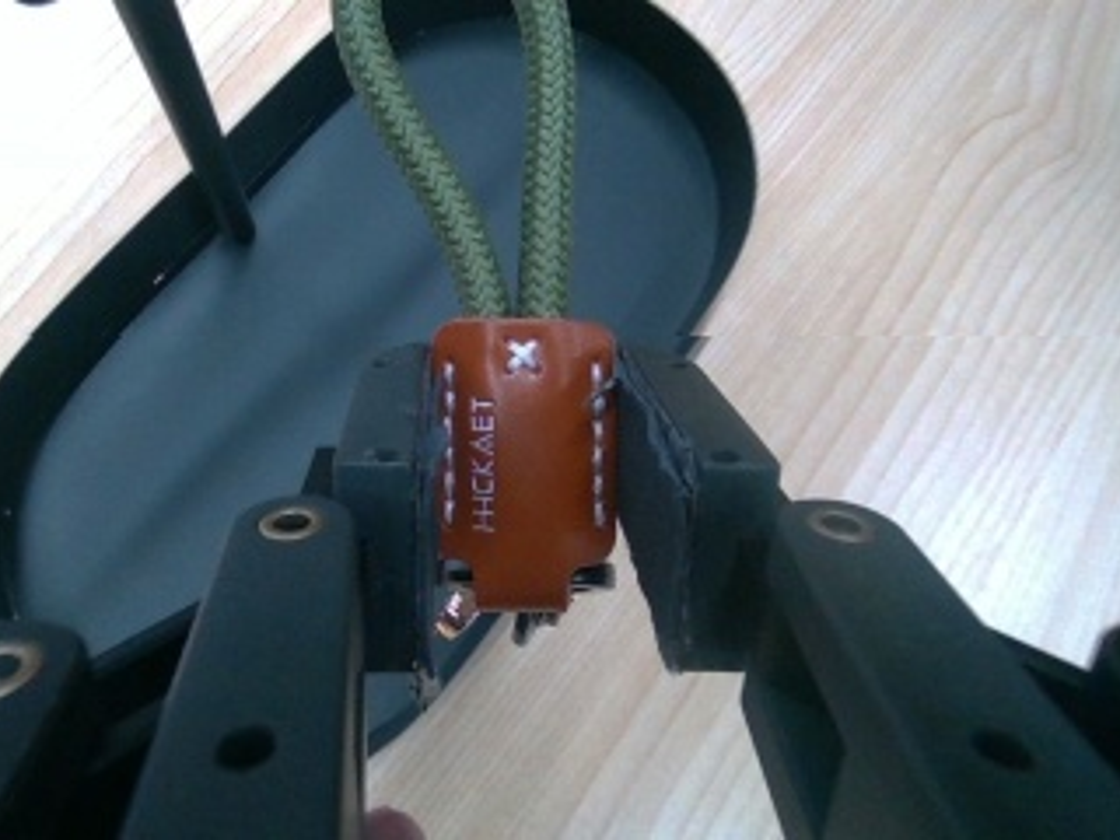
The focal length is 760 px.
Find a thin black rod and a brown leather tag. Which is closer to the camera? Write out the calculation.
Thin black rod: at (194, 110), depth ≈ 18.8 cm
Brown leather tag: at (523, 369), depth ≈ 9.2 cm
Compare the depths: 9.2 < 18.8
Closer: brown leather tag
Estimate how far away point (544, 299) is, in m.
0.10
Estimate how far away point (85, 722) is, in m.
0.06
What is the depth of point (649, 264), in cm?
27.1
